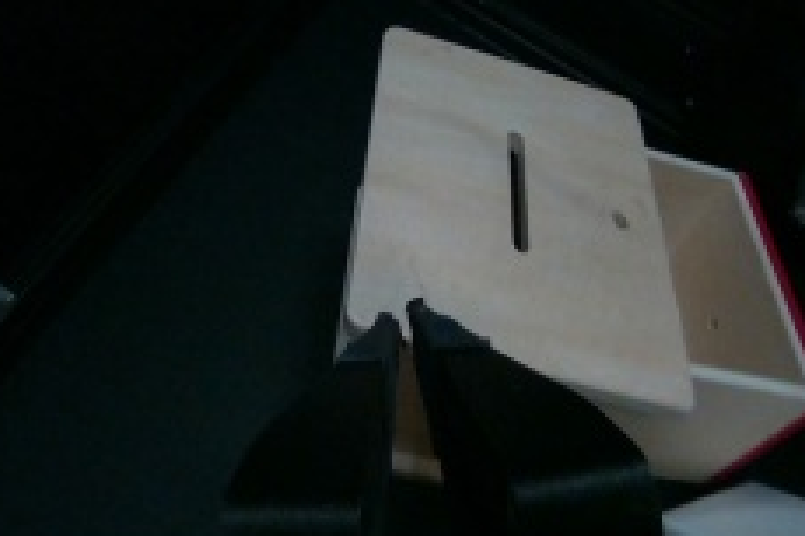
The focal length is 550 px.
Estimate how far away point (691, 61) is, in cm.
51.8
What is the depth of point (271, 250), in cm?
35.4
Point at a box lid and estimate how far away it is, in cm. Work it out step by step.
Position in the image: (512, 201)
Edges: (364, 174), (667, 262)
Span in the image = √((667 - 364)² + (262 - 174)²) = 316 px
Physical span ≈ 13.3 cm
Distance = focal length · physical span / span in the image = 550 · 13.3 / 316 = 23.1 cm
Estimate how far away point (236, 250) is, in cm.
35.0
